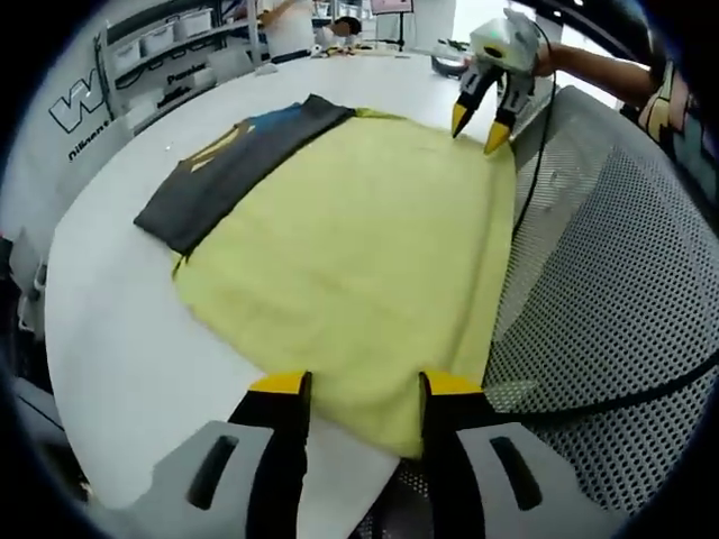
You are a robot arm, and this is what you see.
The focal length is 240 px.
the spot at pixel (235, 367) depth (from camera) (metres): 0.12
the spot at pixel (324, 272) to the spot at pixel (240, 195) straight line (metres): 0.13
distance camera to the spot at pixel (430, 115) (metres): 0.33
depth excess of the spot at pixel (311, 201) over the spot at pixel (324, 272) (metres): 0.04
